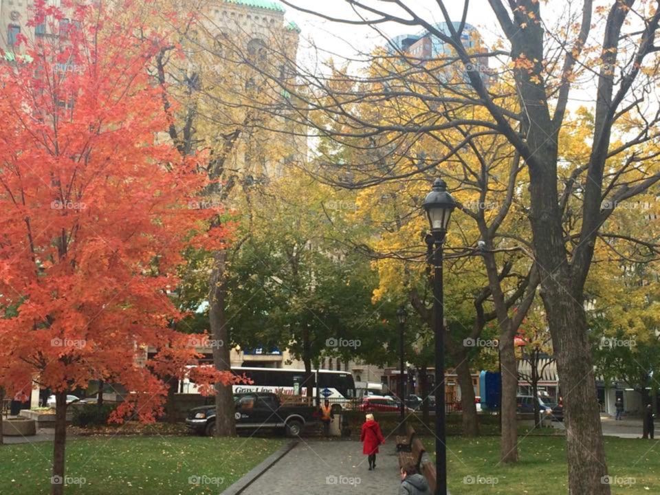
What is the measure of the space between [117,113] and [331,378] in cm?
4348

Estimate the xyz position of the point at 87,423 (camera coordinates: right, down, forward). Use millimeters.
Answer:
(-9521, 6901, 29703)

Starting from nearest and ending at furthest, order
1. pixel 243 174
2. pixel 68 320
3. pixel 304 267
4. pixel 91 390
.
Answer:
pixel 68 320
pixel 243 174
pixel 304 267
pixel 91 390

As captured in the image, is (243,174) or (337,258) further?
(337,258)

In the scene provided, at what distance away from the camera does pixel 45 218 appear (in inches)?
462

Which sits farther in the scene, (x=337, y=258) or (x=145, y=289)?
(x=337, y=258)

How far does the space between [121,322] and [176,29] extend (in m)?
9.51

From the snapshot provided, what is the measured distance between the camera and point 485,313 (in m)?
32.8

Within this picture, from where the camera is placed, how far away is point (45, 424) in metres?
29.7

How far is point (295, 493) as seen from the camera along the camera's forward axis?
584 inches

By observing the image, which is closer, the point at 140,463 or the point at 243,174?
the point at 140,463

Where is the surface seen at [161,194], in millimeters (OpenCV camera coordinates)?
(-2824, -884, 12703)

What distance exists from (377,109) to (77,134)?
4827mm

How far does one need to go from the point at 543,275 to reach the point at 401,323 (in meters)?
16.7

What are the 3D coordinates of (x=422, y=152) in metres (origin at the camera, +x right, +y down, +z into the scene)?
(2.43, -2.50, 19.86)

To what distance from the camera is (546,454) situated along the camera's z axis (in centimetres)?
2080

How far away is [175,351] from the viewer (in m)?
13.2

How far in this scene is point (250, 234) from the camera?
26.2m

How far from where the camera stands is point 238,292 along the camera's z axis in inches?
1286

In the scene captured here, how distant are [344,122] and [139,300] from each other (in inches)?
175

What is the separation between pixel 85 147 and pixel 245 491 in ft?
24.4

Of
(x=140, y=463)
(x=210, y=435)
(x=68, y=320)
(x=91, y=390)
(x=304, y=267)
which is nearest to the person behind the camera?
(x=68, y=320)

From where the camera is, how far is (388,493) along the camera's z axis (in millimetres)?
15031
